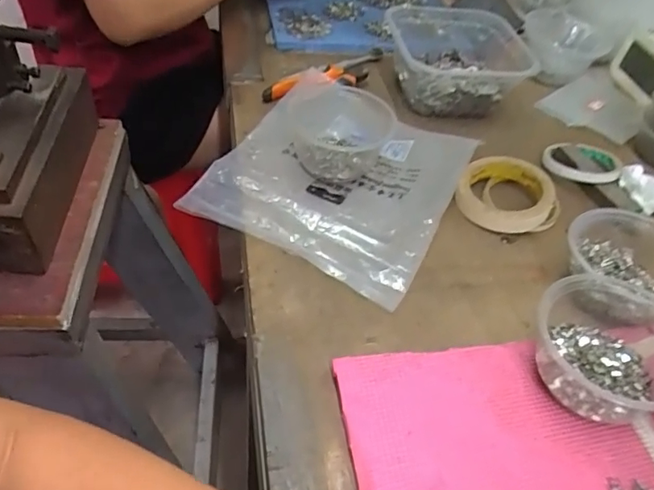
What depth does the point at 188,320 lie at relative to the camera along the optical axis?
0.974m

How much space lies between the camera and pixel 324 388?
15.97 inches

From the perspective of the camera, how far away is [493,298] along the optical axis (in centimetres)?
49.1

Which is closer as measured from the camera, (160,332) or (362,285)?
(362,285)

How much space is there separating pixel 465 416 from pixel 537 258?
0.693 ft

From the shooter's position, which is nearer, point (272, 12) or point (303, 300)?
point (303, 300)

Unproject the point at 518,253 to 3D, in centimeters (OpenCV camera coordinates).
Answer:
(19.4, 0.9, 53.6)

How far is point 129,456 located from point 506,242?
15.79 inches

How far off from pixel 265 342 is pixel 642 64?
2.245 feet

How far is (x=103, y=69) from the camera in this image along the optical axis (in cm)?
81.3

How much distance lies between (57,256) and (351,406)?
31.3cm

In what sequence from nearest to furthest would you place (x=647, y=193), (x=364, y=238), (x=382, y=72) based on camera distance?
(x=364, y=238) → (x=647, y=193) → (x=382, y=72)

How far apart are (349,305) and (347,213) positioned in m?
0.113

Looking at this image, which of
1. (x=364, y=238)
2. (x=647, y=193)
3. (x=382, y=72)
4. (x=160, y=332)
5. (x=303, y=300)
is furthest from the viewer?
(x=160, y=332)

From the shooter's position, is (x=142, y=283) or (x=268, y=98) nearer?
(x=268, y=98)

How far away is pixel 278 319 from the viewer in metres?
0.450

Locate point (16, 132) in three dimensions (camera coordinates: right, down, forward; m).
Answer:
(-0.282, -0.102, 0.480)

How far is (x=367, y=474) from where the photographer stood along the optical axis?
1.182ft

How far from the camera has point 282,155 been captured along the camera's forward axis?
23.11 inches

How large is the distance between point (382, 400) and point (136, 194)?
1.595 ft

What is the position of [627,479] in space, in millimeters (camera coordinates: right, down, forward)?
(211, 165, 372)

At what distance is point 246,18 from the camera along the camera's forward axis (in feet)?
2.461

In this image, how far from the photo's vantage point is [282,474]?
1.187ft
